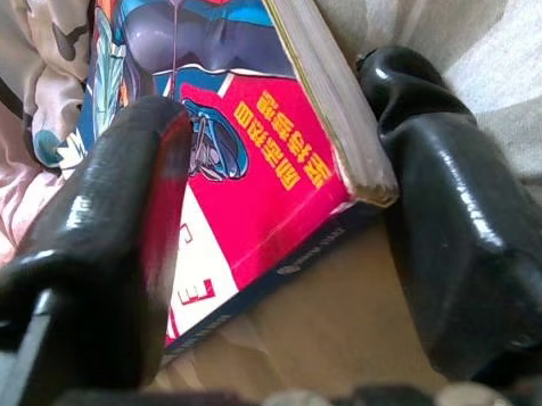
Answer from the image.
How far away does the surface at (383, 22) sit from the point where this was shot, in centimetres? It's about 9.5 cm away.
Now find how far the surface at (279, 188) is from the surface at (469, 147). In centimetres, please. About 4.3 cm, straight-line.
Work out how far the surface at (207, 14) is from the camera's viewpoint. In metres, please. Approximately 0.116 m.
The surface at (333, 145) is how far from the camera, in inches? The surface at (333, 145) sits about 3.0 in away.
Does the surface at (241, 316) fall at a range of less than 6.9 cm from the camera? no
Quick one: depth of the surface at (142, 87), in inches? About 6.5 in.
